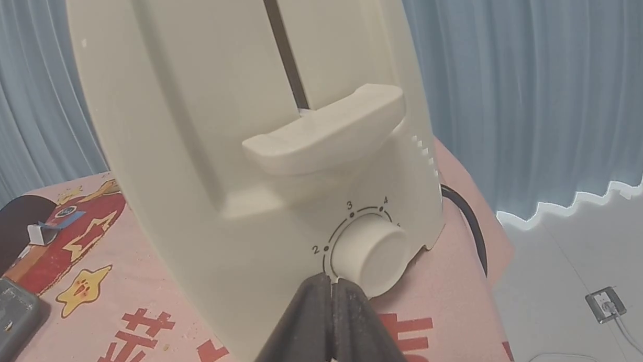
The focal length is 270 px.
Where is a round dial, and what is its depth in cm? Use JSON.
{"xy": [366, 259], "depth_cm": 8.5}
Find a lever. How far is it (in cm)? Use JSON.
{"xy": [322, 130], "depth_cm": 6.7}
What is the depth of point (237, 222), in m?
0.07
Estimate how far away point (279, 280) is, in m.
0.08
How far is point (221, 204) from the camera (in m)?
0.07
